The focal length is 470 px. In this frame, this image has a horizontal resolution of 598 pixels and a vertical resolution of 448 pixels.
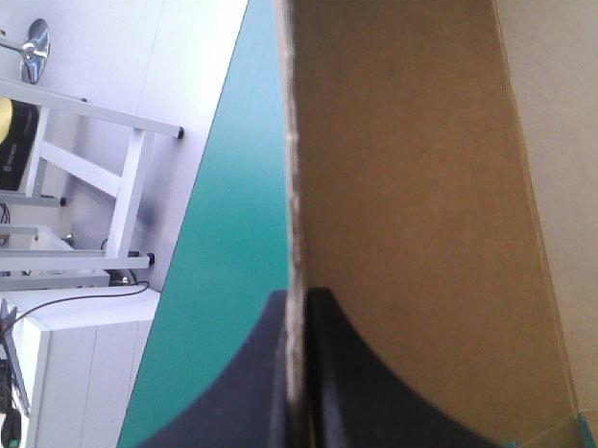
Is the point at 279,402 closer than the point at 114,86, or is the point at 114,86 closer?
the point at 279,402

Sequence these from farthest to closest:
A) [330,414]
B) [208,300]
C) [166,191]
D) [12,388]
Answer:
[166,191]
[12,388]
[208,300]
[330,414]

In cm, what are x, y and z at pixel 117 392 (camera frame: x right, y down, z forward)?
(-56.1, 52.2, 150.8)

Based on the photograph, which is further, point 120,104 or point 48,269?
point 120,104

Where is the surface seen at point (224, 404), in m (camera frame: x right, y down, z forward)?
(-0.011, 0.027, 0.072)

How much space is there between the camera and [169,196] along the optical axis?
185.7 cm

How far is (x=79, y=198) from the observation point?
2294 mm

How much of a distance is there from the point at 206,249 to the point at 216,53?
4.579ft

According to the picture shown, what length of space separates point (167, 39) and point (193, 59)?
24.0 cm

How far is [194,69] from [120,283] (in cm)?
89.3

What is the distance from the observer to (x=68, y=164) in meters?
2.12

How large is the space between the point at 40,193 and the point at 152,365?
227.2cm

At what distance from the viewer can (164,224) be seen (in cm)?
186.4

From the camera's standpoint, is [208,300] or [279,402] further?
[208,300]

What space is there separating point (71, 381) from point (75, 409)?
3.51 inches

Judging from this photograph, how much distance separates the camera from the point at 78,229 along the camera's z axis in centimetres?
227.2

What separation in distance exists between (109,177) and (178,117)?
357 millimetres

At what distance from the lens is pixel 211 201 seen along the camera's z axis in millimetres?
553

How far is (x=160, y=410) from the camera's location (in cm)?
57.5

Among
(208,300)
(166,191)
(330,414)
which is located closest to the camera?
(330,414)

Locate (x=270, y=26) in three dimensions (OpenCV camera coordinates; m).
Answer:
(-0.032, -0.220, 0.519)

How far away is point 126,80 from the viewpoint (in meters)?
2.19

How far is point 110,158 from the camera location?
2.12 m
